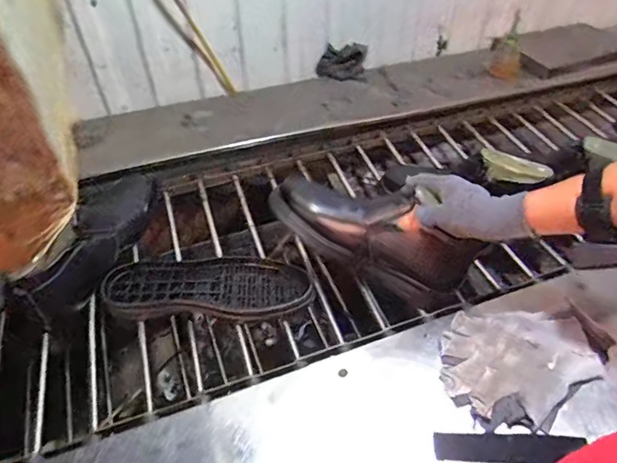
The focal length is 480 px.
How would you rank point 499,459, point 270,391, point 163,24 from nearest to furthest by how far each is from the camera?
point 499,459
point 270,391
point 163,24

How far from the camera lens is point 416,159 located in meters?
1.088

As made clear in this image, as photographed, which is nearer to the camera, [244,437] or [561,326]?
[244,437]

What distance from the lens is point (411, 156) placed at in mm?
1089

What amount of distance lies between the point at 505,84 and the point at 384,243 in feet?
2.198

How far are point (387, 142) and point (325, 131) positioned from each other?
132 mm

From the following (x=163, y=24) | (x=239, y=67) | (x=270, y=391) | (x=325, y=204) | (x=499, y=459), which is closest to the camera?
(x=499, y=459)

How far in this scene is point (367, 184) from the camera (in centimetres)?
103.6

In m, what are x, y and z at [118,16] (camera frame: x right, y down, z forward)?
(-0.355, -0.404, 0.934)

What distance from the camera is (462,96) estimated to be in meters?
1.110

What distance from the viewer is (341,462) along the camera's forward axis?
54.3cm

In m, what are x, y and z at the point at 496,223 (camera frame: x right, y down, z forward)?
(0.238, -0.010, 0.600)

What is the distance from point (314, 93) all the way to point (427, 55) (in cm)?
30.6

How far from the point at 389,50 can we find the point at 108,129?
647mm

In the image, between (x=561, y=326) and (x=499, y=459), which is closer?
(x=499, y=459)

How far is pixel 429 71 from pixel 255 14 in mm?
415

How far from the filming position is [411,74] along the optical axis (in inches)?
43.86

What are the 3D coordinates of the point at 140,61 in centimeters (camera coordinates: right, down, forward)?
(-33.8, -34.4, 100.3)

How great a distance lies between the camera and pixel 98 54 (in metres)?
0.969

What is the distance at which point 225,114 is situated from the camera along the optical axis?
1044mm

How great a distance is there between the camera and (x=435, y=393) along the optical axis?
581 mm

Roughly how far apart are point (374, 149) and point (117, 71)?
1.788 ft

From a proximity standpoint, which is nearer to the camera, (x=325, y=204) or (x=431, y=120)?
(x=325, y=204)
